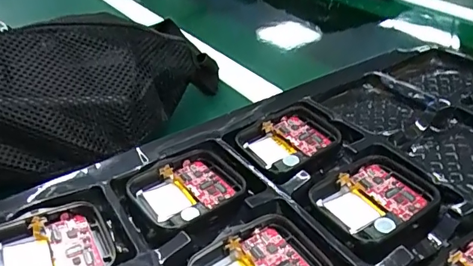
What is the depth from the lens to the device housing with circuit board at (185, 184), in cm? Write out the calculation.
Edge pixels: (140, 209), (229, 165)
Real size across the line of sight ≈ 4.2 cm
Size in pixels = sqrt((229 - 140)^2 + (209 - 165)^2) = 99 px
Focal length ≈ 440 px
Distance = focal length * real size / size in pixels = 440 * 4.2 / 99 = 18.7 cm
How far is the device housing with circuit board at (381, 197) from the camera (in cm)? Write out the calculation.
Edge pixels: (308, 197), (440, 197)
Real size across the line of sight ≈ 5.2 cm
Size in pixels = 440 - 308 = 132 px
Distance = focal length * real size / size in pixels = 440 * 5.2 / 132 = 17.3 cm
